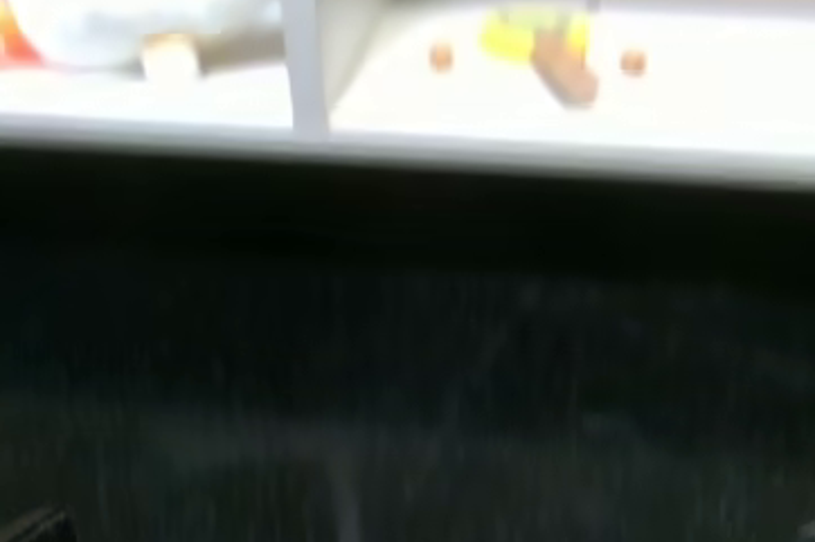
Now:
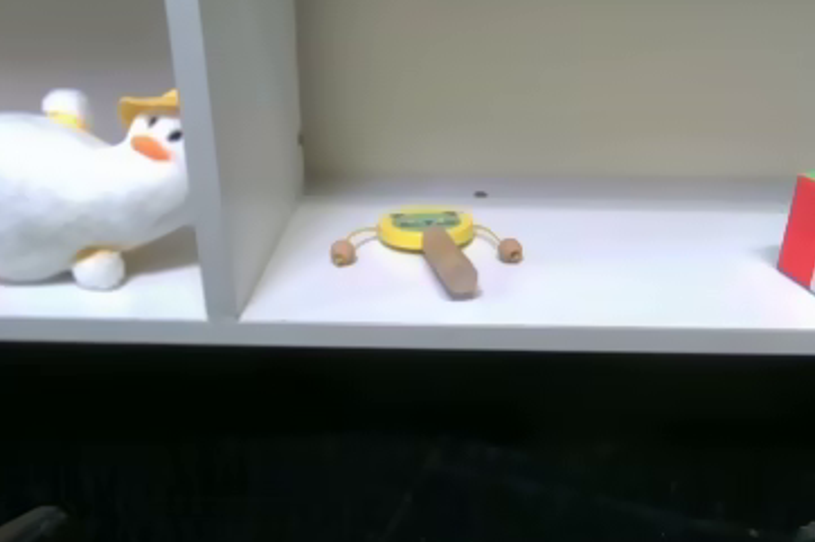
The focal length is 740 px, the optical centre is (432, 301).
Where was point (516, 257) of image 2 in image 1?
[640, 69]
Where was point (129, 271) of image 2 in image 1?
[205, 65]
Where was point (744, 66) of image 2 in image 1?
out of view
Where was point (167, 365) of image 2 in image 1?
[243, 186]
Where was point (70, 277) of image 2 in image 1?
[141, 69]
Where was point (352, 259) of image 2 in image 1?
[452, 66]
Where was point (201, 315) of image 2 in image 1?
[287, 122]
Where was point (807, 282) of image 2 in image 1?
out of view
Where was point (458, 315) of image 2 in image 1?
[577, 127]
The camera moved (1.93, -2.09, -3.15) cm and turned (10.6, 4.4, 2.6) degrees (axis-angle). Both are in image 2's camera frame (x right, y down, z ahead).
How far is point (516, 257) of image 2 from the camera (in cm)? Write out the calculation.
Match in image 1: (640, 69)
Lens distortion: small
With the camera's turn undone = (640, 69) rotated by (-10.6, -4.4, -2.6) degrees = (566, 208)
Disparity in x = 566 - 516 = 50 px
Pixels from centre = 566 - 432 = 134 px
Depth = (focal length * move right - pixels from centre * move ahead) / disparity = (740 * 1.93 - 134 * (-3.15)) / 50 = (1428.2 - (-422.1)) / 50 = 1850.3 / 50 = 37.0 cm
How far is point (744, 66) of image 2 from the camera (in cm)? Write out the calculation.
Match in image 1: out of view, so can't triangulate
Depth by eye ≈ 43.1 cm
